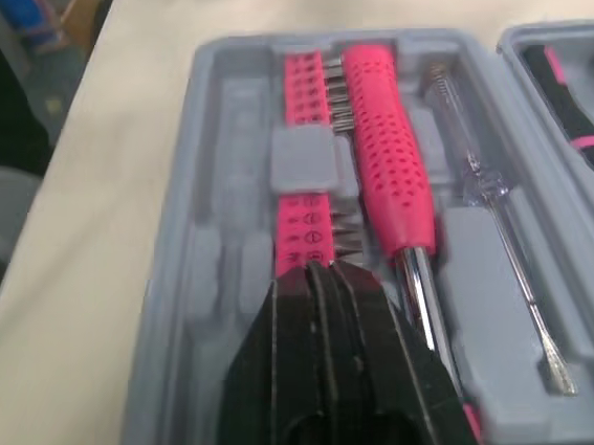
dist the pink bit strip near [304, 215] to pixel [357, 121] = 5.1 centimeters
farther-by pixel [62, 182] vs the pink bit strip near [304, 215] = 4.0 centimeters
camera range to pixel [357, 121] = 15.1 centimeters
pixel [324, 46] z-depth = 17.9 centimeters
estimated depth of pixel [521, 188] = 13.3 centimeters
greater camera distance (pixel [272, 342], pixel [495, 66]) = pixel [495, 66]
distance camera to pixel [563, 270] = 11.4 centimeters
